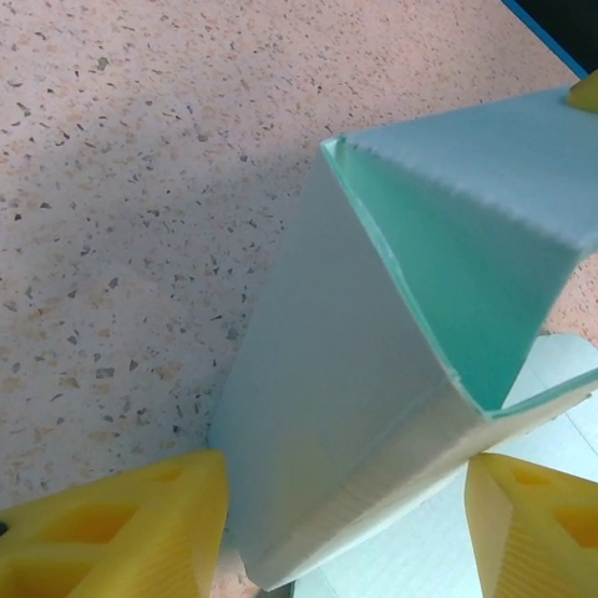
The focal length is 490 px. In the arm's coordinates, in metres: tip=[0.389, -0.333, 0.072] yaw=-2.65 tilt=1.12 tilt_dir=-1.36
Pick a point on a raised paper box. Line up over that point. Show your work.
Raised paper box: at (363, 374)
Where the gripper would land: (345, 476)
Error right in the image: about -0.013 m, ignoring height (the point only appears right of the landing spot because of the viewpoint)
Error up in the image: about 0.007 m
Image right, in the arm's axes = (cos(yaw), sin(yaw)) = (cos(-2.65), sin(-2.65)) = (-0.882, -0.472)
Image up, in the arm's axes = (-sin(yaw), cos(yaw)) = (0.472, -0.882)
Move = error right * image right + error up * image up = -0.013 * (-0.882, -0.472) + 0.007 * (0.472, -0.882) = (0.015, 0.000) m
Target = tip + move = (0.389, -0.333) + (0.015, 0.000) = (0.404, -0.333) m
Length of the move = sqrt(0.015^2 + 0.000^2) = 0.015 m
Lined up before moving (within 0.02 m)? 0.015 < 0.02, so yes
